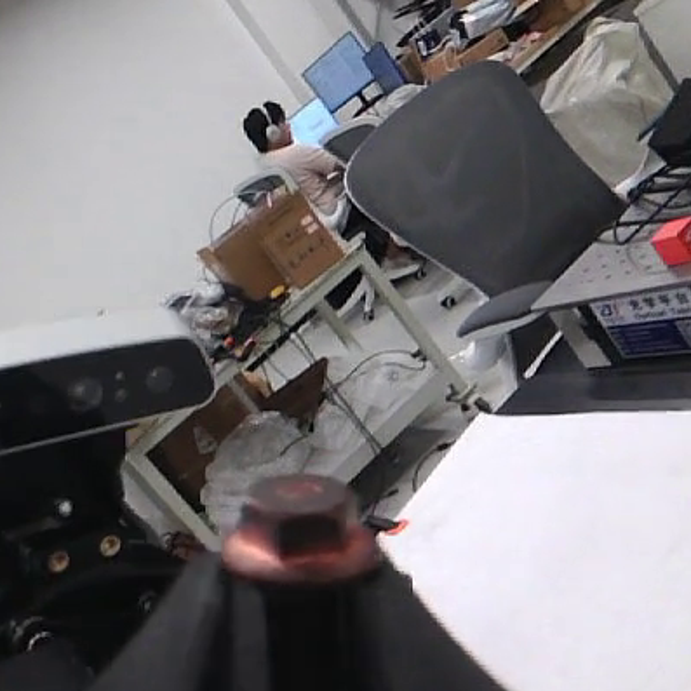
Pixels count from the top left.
Width across the box at <298, 242>, please.
a. 0.11 m
b. 0.18 m
b. 0.18 m
